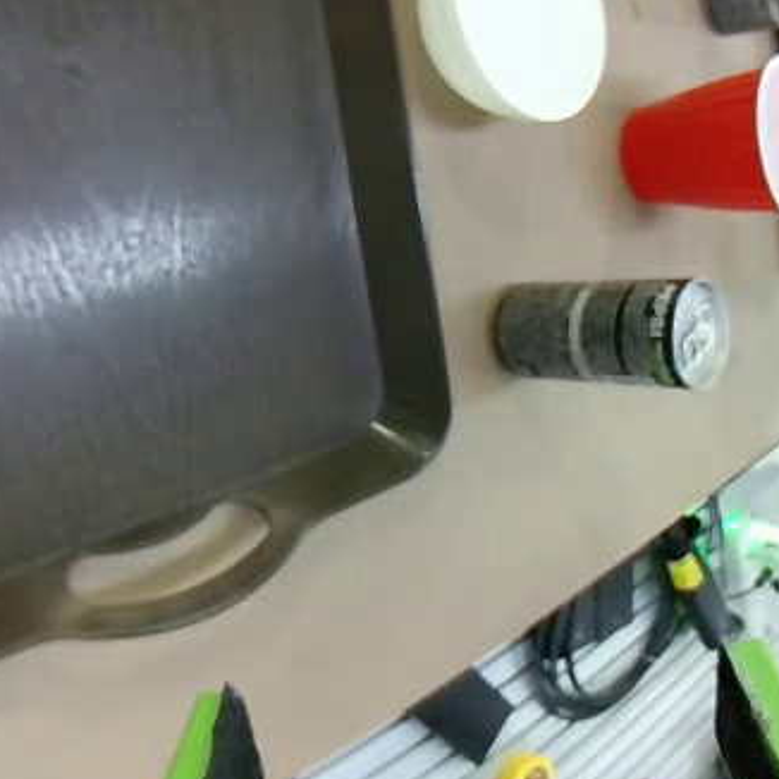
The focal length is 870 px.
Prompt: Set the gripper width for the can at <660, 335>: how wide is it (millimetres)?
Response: 46 mm

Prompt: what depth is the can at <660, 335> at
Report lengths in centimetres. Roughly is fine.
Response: 38 cm

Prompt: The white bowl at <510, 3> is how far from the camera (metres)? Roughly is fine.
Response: 0.38 m

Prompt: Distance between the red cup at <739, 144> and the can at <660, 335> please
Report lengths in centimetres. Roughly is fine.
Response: 15 cm

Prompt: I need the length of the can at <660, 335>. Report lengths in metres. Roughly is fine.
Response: 0.12 m

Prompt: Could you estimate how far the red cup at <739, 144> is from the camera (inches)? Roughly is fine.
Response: 18 in

